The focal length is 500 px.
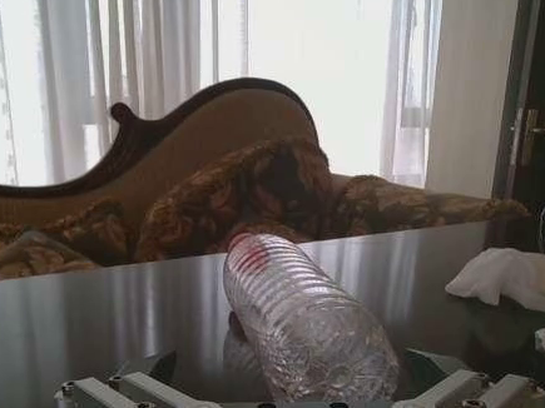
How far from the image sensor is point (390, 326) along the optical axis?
0.354 metres

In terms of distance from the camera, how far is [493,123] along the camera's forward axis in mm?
2223

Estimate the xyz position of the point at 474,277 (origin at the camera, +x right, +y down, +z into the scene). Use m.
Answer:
(0.171, 0.063, 0.417)

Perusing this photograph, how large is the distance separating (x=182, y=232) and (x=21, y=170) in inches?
37.66

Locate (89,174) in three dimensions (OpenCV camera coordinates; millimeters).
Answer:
(-599, -95, 1619)

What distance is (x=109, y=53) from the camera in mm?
2149

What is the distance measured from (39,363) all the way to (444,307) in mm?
299

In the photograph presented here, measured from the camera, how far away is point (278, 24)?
2.560 metres

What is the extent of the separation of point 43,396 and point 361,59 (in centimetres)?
281.5

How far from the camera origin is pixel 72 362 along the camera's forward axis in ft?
0.923

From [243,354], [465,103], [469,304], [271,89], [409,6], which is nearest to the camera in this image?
[243,354]

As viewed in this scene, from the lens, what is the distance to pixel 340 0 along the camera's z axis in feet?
8.913

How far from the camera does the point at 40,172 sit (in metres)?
2.059

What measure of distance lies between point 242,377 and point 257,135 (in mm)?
1572

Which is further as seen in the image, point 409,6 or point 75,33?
point 409,6

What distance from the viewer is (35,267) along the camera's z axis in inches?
47.10

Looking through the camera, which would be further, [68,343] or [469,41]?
[469,41]

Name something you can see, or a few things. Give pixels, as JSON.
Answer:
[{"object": "clear plastic bottle", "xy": [303, 318]}]
